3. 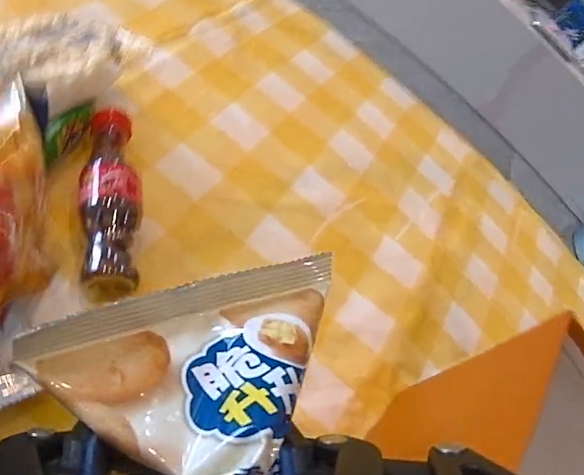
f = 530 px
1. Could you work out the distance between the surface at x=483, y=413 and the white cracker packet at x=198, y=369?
0.120 m
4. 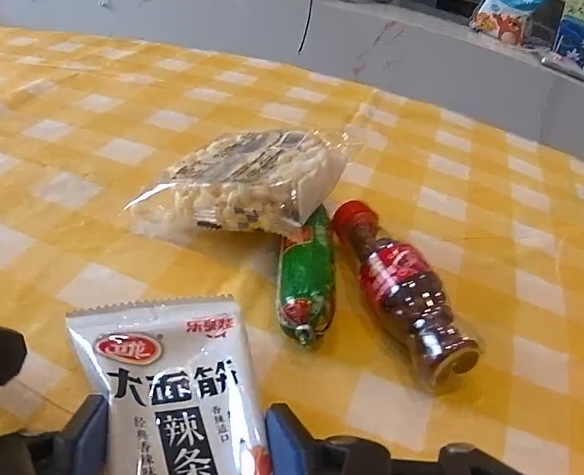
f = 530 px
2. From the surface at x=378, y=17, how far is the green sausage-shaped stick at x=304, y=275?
1.314 m
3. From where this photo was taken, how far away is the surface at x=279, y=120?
0.380 m
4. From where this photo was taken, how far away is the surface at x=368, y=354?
0.210 m
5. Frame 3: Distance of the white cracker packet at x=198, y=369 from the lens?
0.115 m
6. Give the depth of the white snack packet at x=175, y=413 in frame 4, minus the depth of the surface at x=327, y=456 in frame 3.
0.031 m
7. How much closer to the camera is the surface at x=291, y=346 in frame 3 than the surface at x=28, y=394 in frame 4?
0.039 m
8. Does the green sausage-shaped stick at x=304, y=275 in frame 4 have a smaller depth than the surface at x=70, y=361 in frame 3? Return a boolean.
false
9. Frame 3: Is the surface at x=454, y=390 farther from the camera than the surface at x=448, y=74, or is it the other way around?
the surface at x=448, y=74
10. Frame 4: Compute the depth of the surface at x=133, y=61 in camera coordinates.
0.458 m
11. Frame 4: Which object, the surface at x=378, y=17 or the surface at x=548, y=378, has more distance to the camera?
the surface at x=378, y=17
